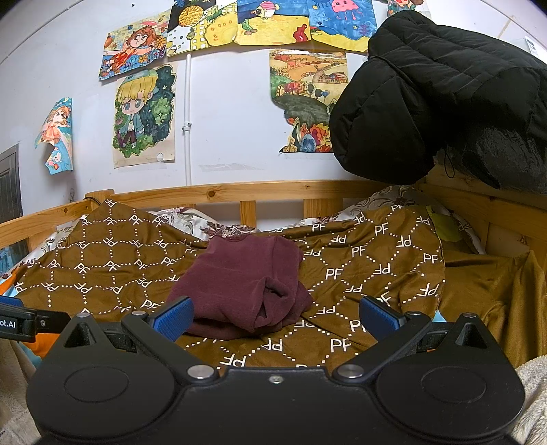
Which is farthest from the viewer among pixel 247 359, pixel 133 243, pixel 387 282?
pixel 133 243

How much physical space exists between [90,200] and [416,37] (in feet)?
3.61

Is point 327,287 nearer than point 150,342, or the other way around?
point 150,342

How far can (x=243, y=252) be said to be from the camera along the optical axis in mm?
528

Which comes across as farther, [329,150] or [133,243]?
[329,150]

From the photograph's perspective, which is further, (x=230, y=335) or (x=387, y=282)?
(x=387, y=282)

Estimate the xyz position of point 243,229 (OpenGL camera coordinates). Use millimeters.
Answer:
(-95, 21, -736)

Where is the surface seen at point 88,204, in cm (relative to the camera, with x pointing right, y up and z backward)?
(-65.5, 11.1, -71.0)

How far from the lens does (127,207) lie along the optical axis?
24.37 inches

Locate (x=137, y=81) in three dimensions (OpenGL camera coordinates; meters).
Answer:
(-0.505, 0.563, -0.702)

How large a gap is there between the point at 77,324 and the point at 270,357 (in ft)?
0.97

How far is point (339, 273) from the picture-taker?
1.631 ft

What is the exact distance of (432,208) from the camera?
547 millimetres

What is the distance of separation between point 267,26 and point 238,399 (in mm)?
964

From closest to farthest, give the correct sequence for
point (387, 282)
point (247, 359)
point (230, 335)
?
point (247, 359) < point (230, 335) < point (387, 282)

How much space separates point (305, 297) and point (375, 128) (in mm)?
349

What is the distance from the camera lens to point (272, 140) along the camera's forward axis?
773 millimetres

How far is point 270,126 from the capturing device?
0.76 m

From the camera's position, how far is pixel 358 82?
1.506ft

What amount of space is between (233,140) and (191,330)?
61.1cm

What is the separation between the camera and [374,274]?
17.87 inches

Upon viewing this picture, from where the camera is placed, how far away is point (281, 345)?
0.35 m

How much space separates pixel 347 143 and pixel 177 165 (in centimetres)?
55.8
